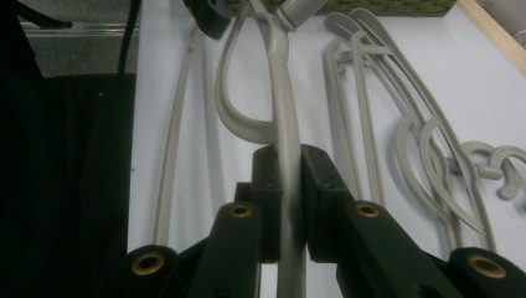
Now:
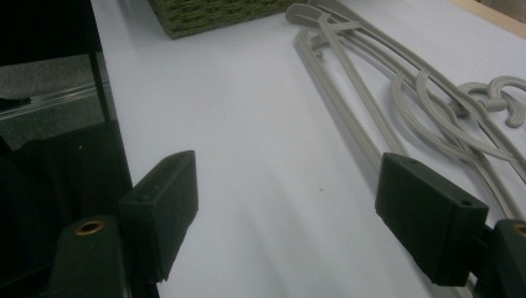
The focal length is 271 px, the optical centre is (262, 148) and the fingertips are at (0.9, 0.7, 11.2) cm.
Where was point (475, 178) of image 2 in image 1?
[443, 237]
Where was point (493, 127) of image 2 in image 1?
[477, 194]
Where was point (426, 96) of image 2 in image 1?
[426, 144]
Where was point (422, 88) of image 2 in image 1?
[426, 135]
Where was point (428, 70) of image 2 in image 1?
[440, 118]
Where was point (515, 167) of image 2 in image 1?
[481, 240]
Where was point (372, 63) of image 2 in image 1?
[392, 95]
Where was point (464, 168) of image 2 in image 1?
[437, 224]
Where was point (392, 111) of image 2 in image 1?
[391, 148]
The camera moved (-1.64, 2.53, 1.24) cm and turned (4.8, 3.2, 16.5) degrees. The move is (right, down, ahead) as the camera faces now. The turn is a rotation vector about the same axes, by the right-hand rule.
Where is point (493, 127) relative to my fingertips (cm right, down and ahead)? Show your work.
Same point in image 1: (477, 194)
Lens distortion: small
Without the rotation = (477, 194) rotated by (-4.8, -3.2, -16.5) degrees = (462, 156)
Shift in x = 462 - 493 = -31 px
Pixels from centre = 462 - 262 = 200 px
Depth = (focal length * move right - pixels from centre * move ahead) / shift = (271 * (-1.64) - 200 * 1.24) / (-31) = (-444.44 - 248) / (-31) = -692.44 / (-31) = 22.3 cm
Right of the camera ≈ 19.2 cm
Down from the camera ≈ -1.8 cm
Offset = (right, down, depth) - fingertips = (19.2, -1.8, 22.3) - (0.9, 0.7, 11.2) = (18.3, -2.5, 11.1) cm
Between the fingers? no
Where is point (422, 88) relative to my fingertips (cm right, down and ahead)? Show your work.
Same point in image 1: (426, 135)
Lens distortion: small
Without the rotation = (426, 135) rotated by (-4.8, -3.2, -16.5) degrees = (398, 115)
Shift in y = 115 - 88 = 27 px
Pixels from centre = 115 - 148 = -33 px
Depth = (focal length * move down - pixels from centre * move ahead) / shift = (271 * 2.53 - (-33) * 1.24) / 27 = (685.63 - (-40.92)) / 27 = 726.55 / 27 = 26.9 cm
Right of the camera = (x - centre x) * depth / focal length = (422 - 262) * 26.9 / 271 = 15.9 cm
Down from the camera = (y - centre y) * depth / focal length = (88 - 148) * 26.9 / 271 = -6.0 cm
Offset = (right, down, depth) - fingertips = (15.9, -6.0, 26.9) - (0.9, 0.7, 11.2) = (15.0, -6.7, 15.7) cm
Between the fingers? no
